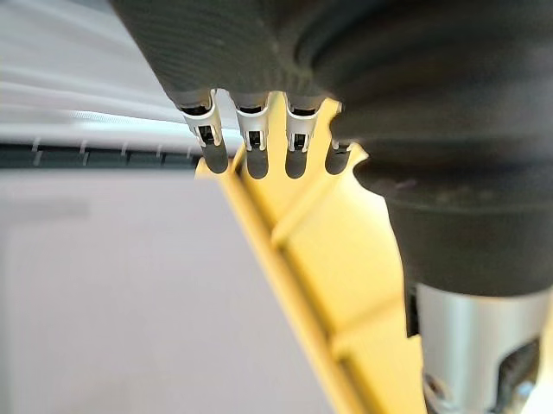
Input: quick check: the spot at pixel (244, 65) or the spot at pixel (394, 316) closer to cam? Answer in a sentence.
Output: The spot at pixel (244, 65) is closest.
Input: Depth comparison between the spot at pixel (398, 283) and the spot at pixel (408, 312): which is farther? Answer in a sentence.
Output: The spot at pixel (398, 283) is more distant.
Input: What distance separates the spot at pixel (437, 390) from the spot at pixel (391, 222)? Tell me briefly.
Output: Best guess: 5.9 centimeters.
